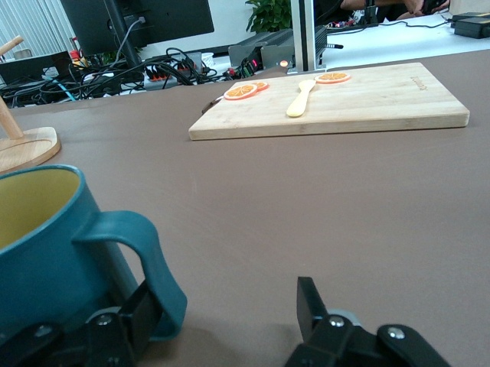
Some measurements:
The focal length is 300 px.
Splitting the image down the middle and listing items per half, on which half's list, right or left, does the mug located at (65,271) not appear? right
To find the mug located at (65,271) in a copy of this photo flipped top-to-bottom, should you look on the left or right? left
